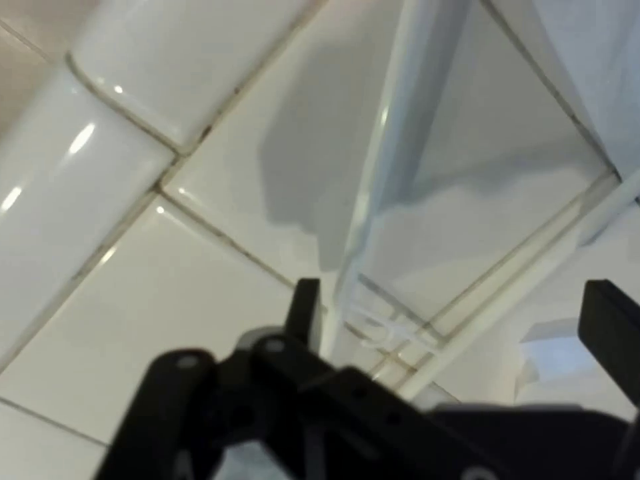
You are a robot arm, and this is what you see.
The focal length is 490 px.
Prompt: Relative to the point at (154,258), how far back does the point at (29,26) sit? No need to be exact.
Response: 33 inches

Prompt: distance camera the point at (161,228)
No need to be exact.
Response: 7 inches

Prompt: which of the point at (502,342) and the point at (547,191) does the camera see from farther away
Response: the point at (502,342)

